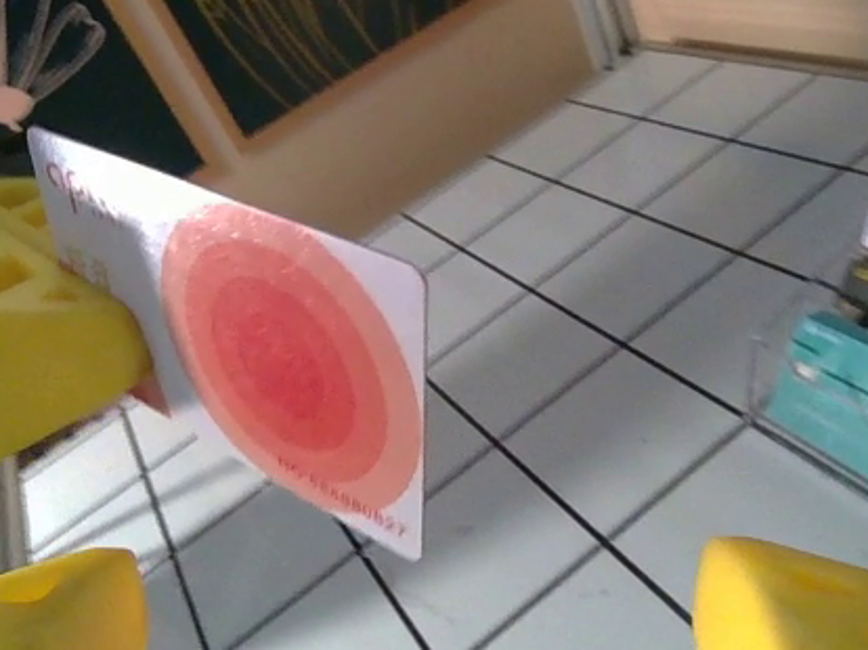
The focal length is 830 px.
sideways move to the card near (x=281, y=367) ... 20 mm to the left
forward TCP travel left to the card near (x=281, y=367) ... 40 mm
